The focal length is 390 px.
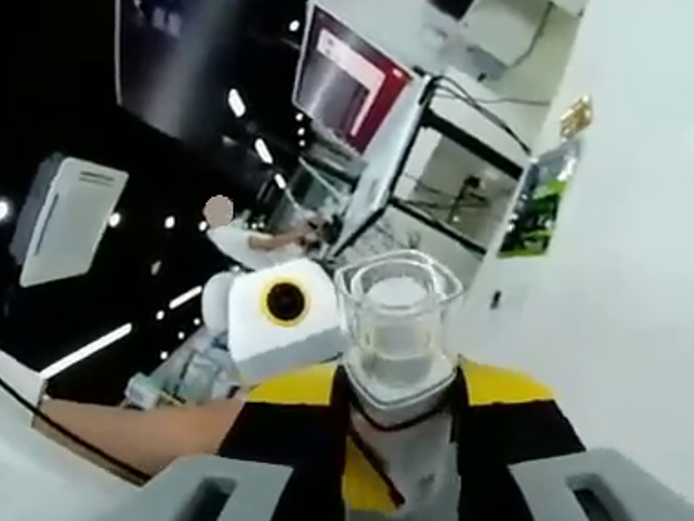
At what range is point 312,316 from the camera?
0.215m

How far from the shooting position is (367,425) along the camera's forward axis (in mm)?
108

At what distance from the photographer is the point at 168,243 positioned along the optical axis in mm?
4438

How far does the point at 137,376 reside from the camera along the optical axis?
5017 mm

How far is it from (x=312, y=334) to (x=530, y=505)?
6.73 inches

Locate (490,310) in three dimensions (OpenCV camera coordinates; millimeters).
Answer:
(163, 61, 422)

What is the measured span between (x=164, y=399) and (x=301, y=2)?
564.7cm

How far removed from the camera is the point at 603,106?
14.00 inches

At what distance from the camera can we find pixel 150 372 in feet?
16.543

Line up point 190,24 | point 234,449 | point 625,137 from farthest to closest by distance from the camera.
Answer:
point 190,24
point 625,137
point 234,449

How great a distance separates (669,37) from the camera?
10.09 inches

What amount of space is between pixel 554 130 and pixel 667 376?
400 millimetres

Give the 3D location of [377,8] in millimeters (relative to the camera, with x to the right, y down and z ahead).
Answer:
(285, -2876, 3736)

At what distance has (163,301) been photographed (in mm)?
4886

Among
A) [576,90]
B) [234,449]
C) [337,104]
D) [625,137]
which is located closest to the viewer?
[234,449]

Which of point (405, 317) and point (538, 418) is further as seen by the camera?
point (405, 317)

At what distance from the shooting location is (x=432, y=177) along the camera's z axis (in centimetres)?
216.5

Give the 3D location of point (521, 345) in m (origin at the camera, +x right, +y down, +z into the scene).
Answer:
(0.163, 0.086, 0.337)

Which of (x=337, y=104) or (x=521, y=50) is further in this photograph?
(x=521, y=50)

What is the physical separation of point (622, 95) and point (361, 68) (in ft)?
1.433

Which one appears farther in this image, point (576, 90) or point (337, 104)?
point (337, 104)

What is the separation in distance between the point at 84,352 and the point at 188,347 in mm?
1613

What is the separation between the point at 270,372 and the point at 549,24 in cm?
388.3
